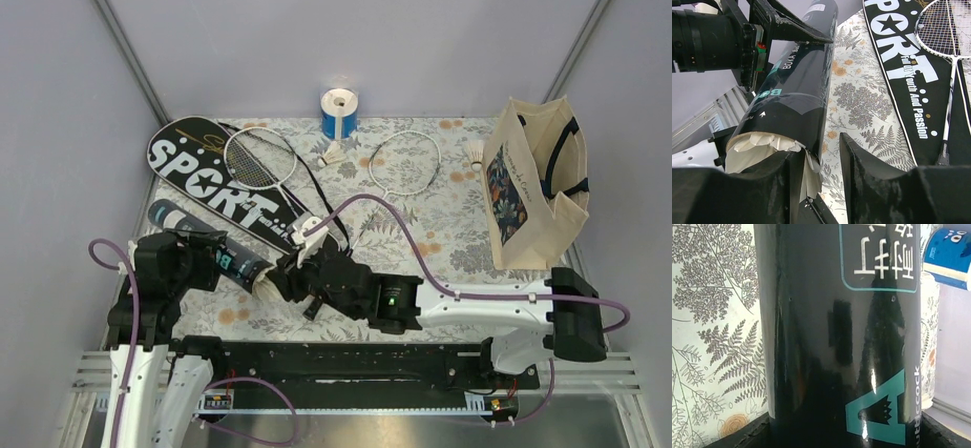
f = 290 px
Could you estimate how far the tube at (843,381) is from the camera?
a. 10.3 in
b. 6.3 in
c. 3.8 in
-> c
